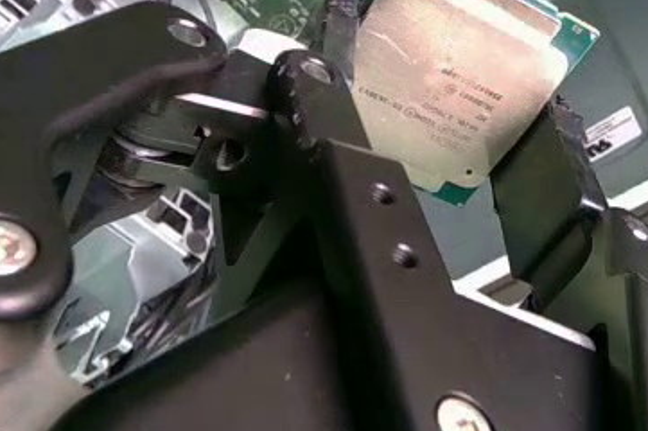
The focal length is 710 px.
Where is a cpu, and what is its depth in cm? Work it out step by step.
Pixel: (453, 101)
Opposite edges: (359, 24), (531, 121)
Size in the image = √((531 - 359)² + (121 - 24)²) = 197 px
Physical size ≈ 4.2 cm
Depth = focal length · physical size / size in the image = 710 · 4.2 / 197 = 15.1 cm
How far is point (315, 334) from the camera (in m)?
0.074
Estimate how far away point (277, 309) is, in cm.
7.5
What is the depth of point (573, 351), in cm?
9.2
